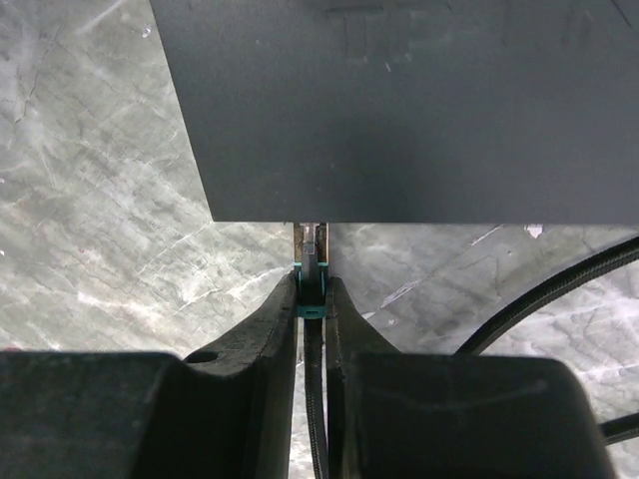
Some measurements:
Q: How distant is point (435, 349) from point (172, 143)?
[1] 5 in
[2] 3 in
A: 1
Q: the depth at point (285, 90)?
[1] 2 in
[2] 4 in
A: 2
Q: Let me know how far beyond point (172, 143) point (48, 225) sits along the viewing direction. Round it.
A: 1 in
Q: Point (179, 225) closer than point (484, 165)?
[1] Yes
[2] No
A: 2
Q: Can you tell me whether point (435, 349) or point (533, 213) is closer to the camera?
[1] point (435, 349)
[2] point (533, 213)
A: 2
Q: how far point (484, 165) from point (285, 90)
Round it.
A: 2 in
